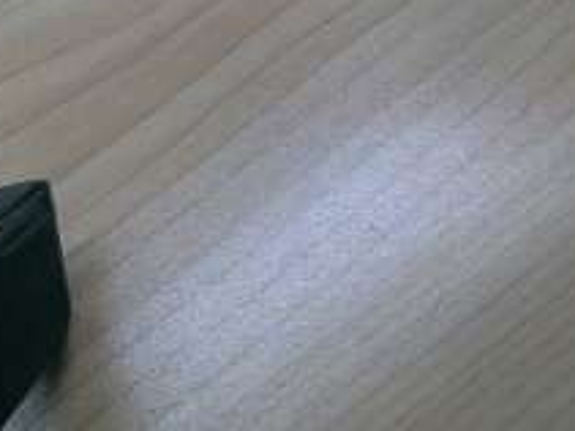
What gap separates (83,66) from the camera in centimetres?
11.7

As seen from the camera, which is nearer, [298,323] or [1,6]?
[298,323]

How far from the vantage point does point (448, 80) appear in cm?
11.4

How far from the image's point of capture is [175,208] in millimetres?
105

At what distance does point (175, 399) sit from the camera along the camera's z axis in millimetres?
93

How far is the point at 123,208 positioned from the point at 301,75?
4.2cm

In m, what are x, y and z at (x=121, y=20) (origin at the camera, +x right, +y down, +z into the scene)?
(-0.033, -0.039, 0.121)

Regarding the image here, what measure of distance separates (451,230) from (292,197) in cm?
2.8

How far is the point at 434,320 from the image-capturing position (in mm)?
96

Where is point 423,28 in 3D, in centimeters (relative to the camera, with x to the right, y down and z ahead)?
(2.8, -3.8, 11.9)

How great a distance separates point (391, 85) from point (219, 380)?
6.3 cm

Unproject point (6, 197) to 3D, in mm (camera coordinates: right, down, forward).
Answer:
(-35, -2, 76)

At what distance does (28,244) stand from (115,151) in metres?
0.04

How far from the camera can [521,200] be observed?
0.10 meters

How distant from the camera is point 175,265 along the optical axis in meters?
0.10

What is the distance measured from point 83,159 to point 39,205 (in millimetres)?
32

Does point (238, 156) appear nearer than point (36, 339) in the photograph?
No

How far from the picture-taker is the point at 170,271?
0.10 metres

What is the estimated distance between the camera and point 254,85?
4.50 inches
